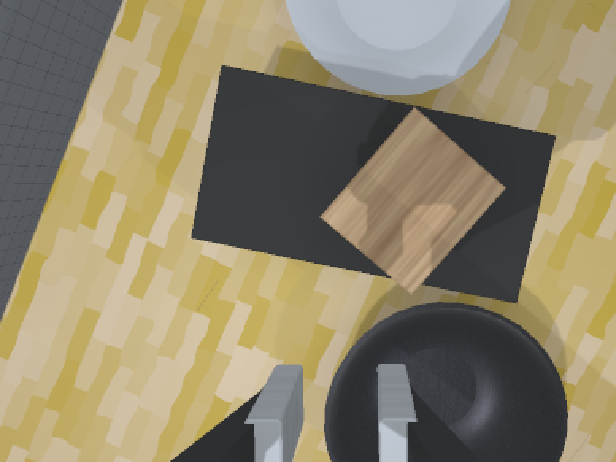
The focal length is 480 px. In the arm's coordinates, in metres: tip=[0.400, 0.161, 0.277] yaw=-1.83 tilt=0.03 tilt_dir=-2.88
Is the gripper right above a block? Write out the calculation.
Block: at (413, 200)
Spot straight below the gripper: (353, 272)
Offset right in the image ≈ 0.032 m
Offset up in the image ≈ 0.058 m
Image right, in the arm's axes = (cos(yaw), sin(yaw)) = (cos(-1.83), sin(-1.83)) = (-0.256, -0.967)
Image up, in the arm's axes = (-sin(yaw), cos(yaw)) = (0.967, -0.256)
Move = offset right × image right + offset up × image up = 0.032 × (-0.256, -0.967) + 0.058 × (0.967, -0.256) = (0.048, -0.046) m
Goal = tip + move = (0.400, 0.161) + (0.048, -0.046) = (0.448, 0.115) m
Distance to move = √(0.048² + (-0.046)²) = 0.066 m
Lined up (within 0.02 m)? 0.066 ≥ 0.02, so no
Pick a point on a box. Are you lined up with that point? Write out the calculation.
Box: at (318, 150)
Spot straight below the gripper: (353, 272)
Offset right in the image ≈ -0.017 m
Offset up in the image ≈ 0.085 m
Image right, in the arm's axes = (cos(yaw), sin(yaw)) = (cos(-1.83), sin(-1.83)) = (-0.256, -0.967)
Image up, in the arm's axes = (-sin(yaw), cos(yaw)) = (0.967, -0.256)
Move = offset right × image right + offset up × image up = -0.017 × (-0.256, -0.967) + 0.085 × (0.967, -0.256) = (0.087, -0.005) m
Goal = tip + move = (0.400, 0.161) + (0.087, -0.005) = (0.487, 0.156) m
Distance to move = √(0.087² + (-0.005)²) = 0.087 m
Lined up (within 0.02 m)? 0.087 ≥ 0.02, so no
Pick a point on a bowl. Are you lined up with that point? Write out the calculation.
Bowl: at (464, 388)
Spot straight below the gripper: (353, 272)
Offset right in the image ≈ 0.083 m
Offset up in the image ≈ -0.089 m
Image right, in the arm's axes = (cos(yaw), sin(yaw)) = (cos(-1.83), sin(-1.83)) = (-0.256, -0.967)
Image up, in the arm's axes = (-sin(yaw), cos(yaw)) = (0.967, -0.256)
Move = offset right × image right + offset up × image up = 0.083 × (-0.256, -0.967) + (-0.089) × (0.967, -0.256) = (-0.107, -0.057) m
Goal = tip + move = (0.400, 0.161) + (-0.107, -0.057) = (0.293, 0.104) m
Distance to move = √((-0.107)² + (-0.057)²) = 0.121 m
Lined up (within 0.02 m)? 0.121 ≥ 0.02, so no
